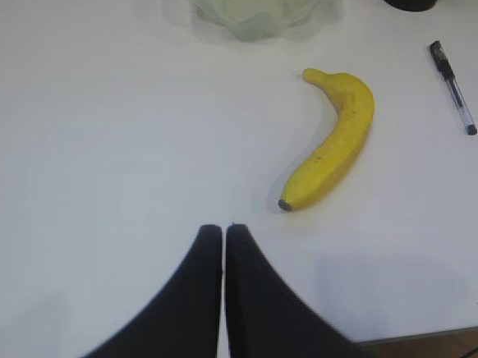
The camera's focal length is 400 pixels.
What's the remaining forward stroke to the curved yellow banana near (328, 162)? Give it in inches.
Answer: Looks like 9.4 inches.
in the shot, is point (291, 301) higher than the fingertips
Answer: No.
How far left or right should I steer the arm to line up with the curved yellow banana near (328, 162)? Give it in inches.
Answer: Maybe 3.9 inches right.
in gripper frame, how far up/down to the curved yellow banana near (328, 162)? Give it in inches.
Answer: Move the gripper 2.9 inches down.
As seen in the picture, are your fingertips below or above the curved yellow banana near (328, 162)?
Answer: The fingertips appear below the curved yellow banana near (328, 162) in the picture.
